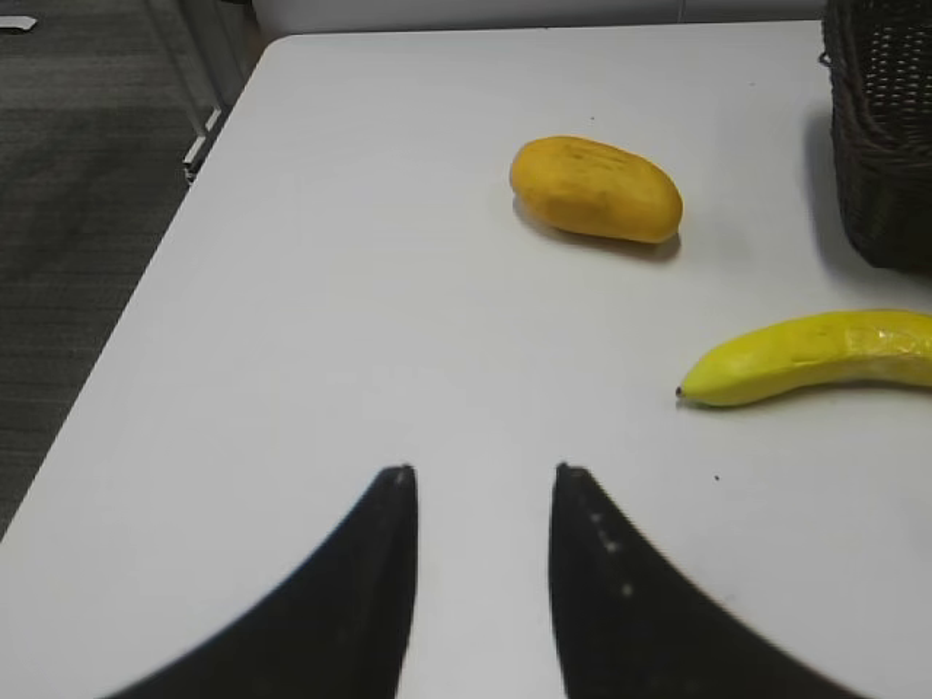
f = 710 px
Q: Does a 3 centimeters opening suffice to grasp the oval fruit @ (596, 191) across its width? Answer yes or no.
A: No.
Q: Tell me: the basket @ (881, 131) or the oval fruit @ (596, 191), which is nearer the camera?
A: basket
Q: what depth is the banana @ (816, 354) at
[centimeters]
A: 34.8
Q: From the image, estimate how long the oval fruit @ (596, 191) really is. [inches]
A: 4.1
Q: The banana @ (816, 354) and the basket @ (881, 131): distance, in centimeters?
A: 11.6
